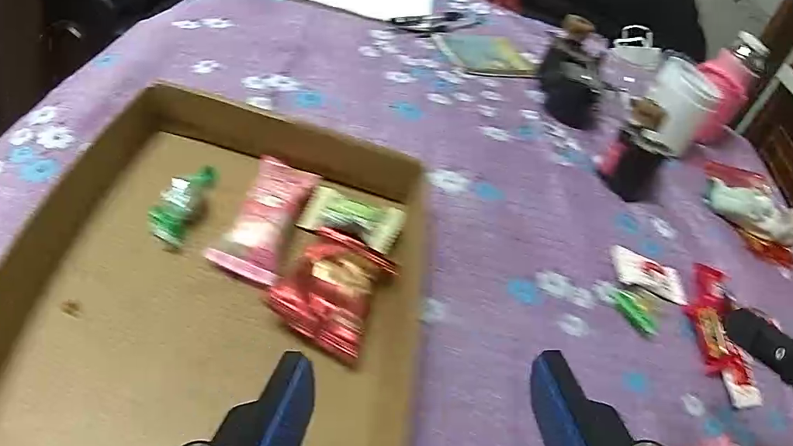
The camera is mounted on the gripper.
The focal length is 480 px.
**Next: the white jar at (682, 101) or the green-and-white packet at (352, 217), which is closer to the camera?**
The green-and-white packet is closer.

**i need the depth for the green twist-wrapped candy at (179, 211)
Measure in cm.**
It's about 23.9 cm away.

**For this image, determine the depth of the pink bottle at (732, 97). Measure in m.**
It's roughly 0.539 m from the lens.

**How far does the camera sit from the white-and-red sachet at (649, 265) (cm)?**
Roughly 35.5 cm from the viewpoint.

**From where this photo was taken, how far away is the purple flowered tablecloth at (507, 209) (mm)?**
About 358 mm from the camera.

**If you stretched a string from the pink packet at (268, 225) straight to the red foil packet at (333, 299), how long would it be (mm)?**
Somewhere around 57 mm.

